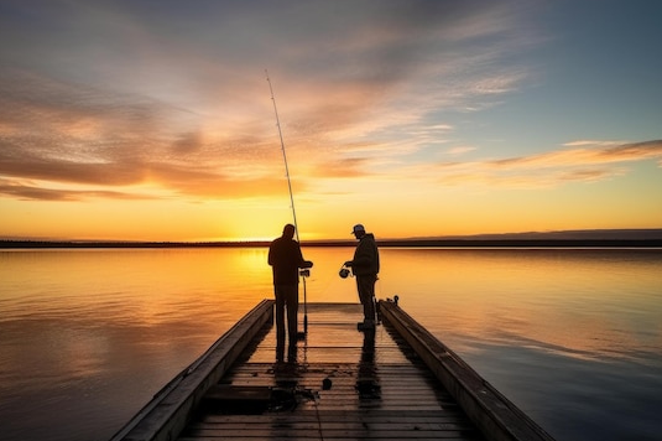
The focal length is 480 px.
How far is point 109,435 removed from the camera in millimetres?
8176

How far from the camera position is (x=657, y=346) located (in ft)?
49.5

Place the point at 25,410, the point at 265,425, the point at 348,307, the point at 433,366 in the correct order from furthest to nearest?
the point at 348,307 > the point at 25,410 > the point at 433,366 > the point at 265,425

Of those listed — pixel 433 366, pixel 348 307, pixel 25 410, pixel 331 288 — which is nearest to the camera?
pixel 433 366

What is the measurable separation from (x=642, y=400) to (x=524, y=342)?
5862 millimetres

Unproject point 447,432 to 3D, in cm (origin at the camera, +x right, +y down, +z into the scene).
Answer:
(123, 224, 505)

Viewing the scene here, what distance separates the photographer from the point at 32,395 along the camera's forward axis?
10.2 metres

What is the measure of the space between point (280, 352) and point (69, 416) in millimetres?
4282

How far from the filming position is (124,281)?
40.1 metres

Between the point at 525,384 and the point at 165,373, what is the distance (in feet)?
29.2

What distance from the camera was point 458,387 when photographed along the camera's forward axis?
19.6 ft

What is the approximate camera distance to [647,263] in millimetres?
67084

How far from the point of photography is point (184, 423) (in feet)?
16.3

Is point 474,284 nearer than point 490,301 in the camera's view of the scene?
No

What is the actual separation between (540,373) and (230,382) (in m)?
8.32

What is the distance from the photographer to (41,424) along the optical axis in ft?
28.2

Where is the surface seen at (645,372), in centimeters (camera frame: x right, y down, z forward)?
(777, 376, 1201)

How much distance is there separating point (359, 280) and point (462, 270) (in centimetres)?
4513

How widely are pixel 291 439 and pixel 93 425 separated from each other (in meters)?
5.70

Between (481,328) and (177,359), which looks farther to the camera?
(481,328)

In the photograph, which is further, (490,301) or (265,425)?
(490,301)

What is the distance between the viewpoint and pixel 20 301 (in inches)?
1025

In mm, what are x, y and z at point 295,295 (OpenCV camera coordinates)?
(-689, 1445, 9194)
